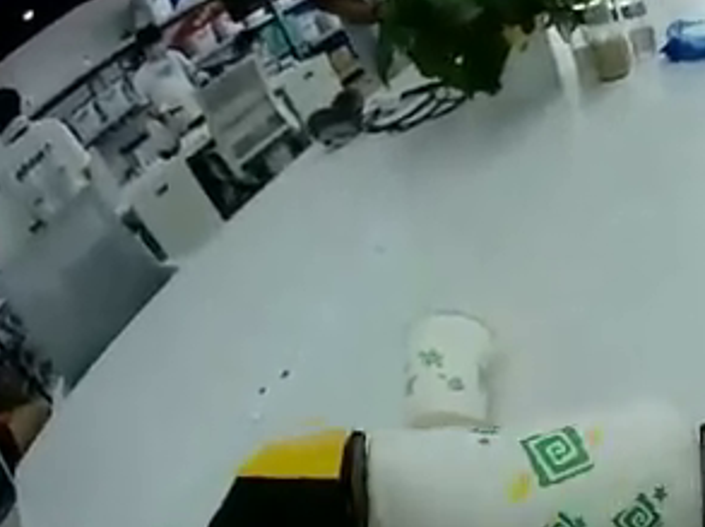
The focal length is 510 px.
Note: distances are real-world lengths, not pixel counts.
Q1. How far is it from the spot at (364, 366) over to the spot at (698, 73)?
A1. I get 57.5 cm.

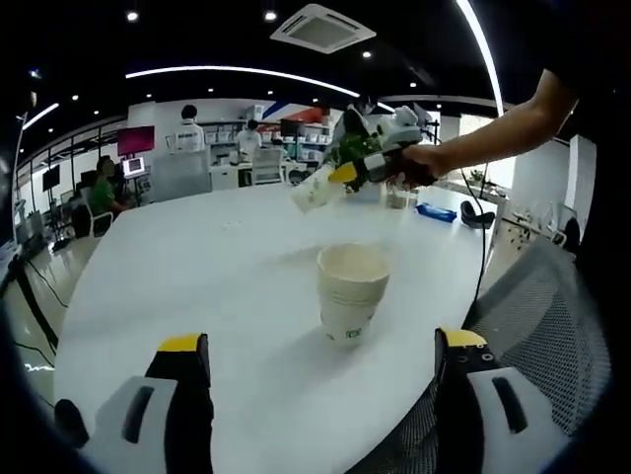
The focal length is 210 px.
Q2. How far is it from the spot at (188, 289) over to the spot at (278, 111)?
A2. I get 633.2 cm.

